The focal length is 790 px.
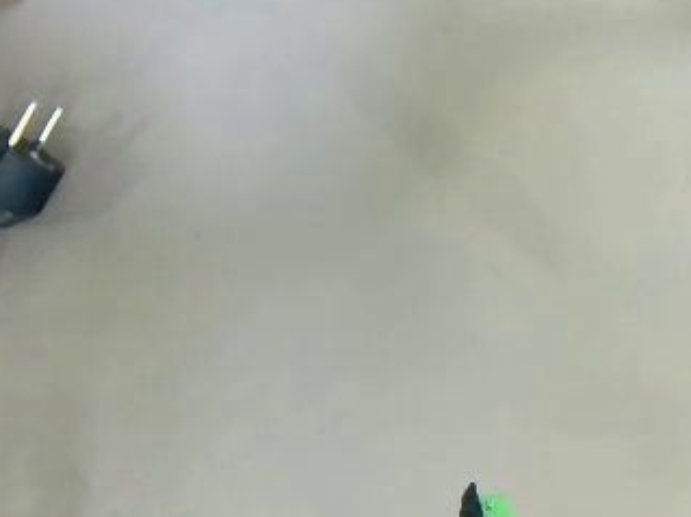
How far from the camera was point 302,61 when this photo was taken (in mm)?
328

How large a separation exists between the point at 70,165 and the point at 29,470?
123mm

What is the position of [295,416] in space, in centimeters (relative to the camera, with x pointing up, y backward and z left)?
(-6.1, -29.7, 1.9)

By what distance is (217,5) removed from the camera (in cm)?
32.7

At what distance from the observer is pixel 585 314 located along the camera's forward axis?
1.068ft

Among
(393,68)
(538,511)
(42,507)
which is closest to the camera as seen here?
(42,507)

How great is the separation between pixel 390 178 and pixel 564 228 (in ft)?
0.26

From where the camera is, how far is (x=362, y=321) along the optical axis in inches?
12.16

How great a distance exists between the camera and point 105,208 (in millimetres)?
301

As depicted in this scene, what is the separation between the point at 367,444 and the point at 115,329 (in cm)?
10.7

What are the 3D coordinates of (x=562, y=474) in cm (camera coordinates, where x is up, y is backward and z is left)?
(-8.7, -30.9, -9.1)

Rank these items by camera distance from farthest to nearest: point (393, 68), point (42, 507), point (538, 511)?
point (393, 68) > point (538, 511) > point (42, 507)

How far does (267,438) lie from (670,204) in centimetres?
21.1

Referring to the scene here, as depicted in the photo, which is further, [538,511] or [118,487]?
[538,511]

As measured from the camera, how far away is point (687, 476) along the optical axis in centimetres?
31.8

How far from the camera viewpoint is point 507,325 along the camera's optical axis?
319 millimetres

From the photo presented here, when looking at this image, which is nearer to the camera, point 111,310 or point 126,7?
point 111,310

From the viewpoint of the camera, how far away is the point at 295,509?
290 millimetres

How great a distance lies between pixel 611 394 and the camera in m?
0.32

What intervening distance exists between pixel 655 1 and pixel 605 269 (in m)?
0.15

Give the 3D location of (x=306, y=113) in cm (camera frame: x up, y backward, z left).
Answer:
(6.0, -32.3, 1.5)

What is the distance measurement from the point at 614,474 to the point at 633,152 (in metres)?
0.14

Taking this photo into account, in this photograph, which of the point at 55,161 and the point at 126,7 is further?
the point at 126,7
